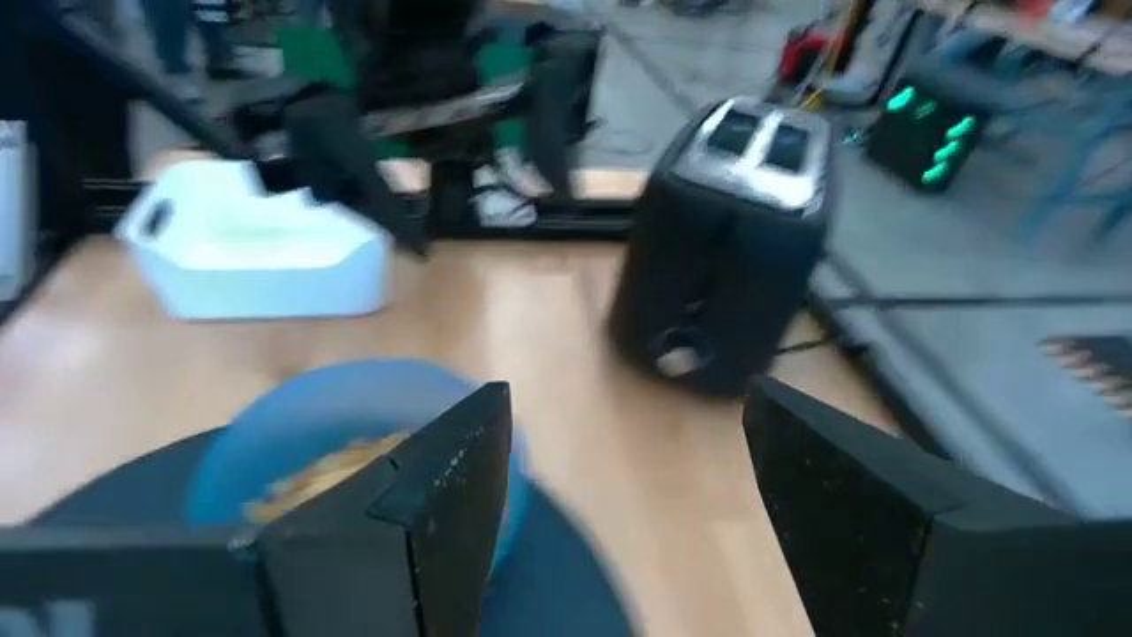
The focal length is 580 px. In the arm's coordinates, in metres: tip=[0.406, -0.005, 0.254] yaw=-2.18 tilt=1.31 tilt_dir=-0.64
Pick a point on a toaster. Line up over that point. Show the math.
Toaster: at (726, 239)
Spot straight below the gripper: below the image
Error right in the image ~ 0.112 m
Error up in the image ~ 0.275 m
Image right, in the arm's axes = (cos(yaw), sin(yaw)) = (cos(-2.18), sin(-2.18)) = (-0.572, -0.820)
Image up, in the arm's axes = (-sin(yaw), cos(yaw)) = (0.820, -0.572)
Move = error right * image right + error up * image up = 0.112 * (-0.572, -0.820) + 0.275 * (0.820, -0.572) = (0.161, -0.249) m
Goal = tip + move = (0.406, -0.005) + (0.161, -0.249) = (0.567, -0.254) m
Length of the move = sqrt(0.161**2 + (-0.249)**2) = 0.297 m
Lined up to begin with (within 0.02 m)? 0.297 >= 0.02, so no
